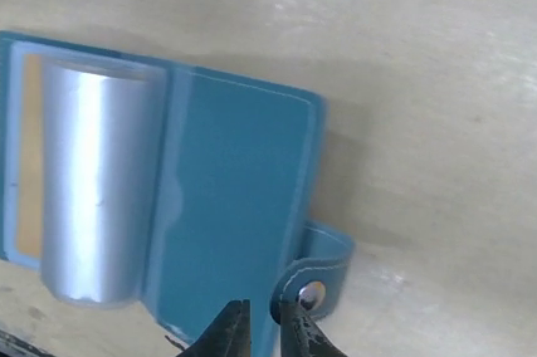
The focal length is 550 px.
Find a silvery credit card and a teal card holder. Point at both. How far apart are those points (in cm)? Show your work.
Silvery credit card: pixel (92, 196), depth ≈ 21.1 cm
Teal card holder: pixel (230, 190), depth ≈ 20.2 cm
Offset across the image ≈ 5.4 cm
Depth offset = 21.1 - 20.2 = 0.9 cm
Straight-line distance = sqrt(offset across the image^2 + depth offset^2) = sqrt(5.4^2 + 0.9^2) = 5.5 cm
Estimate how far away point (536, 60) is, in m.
0.182
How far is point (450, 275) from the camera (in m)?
0.207
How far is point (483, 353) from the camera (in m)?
0.211
